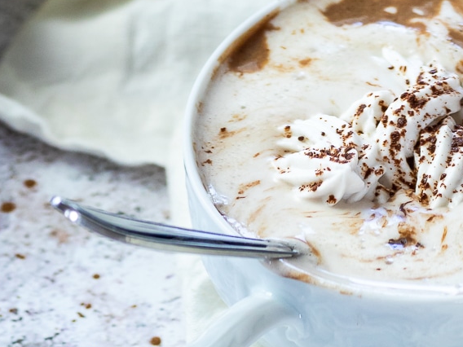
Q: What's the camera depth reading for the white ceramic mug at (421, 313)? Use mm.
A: approximately 458 millimetres
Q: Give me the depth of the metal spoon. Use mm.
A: approximately 471 millimetres
